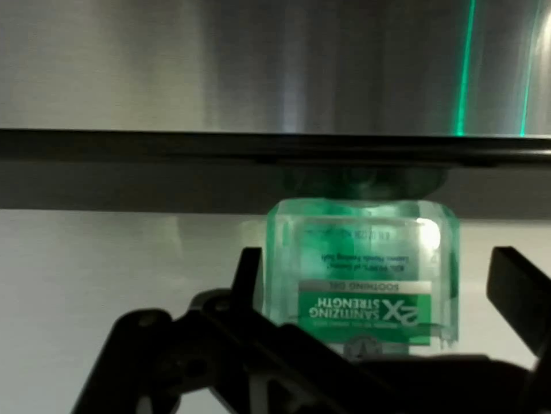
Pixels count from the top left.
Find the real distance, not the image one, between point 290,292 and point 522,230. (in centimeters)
It's about 16 centimeters.
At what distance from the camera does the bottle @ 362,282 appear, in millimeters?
Somewhere near 144 millimeters.
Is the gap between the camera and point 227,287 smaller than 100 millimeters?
no
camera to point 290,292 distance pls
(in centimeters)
15 centimeters or so.
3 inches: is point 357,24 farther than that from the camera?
yes
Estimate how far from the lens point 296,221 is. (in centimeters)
Its depth is about 15 centimeters.
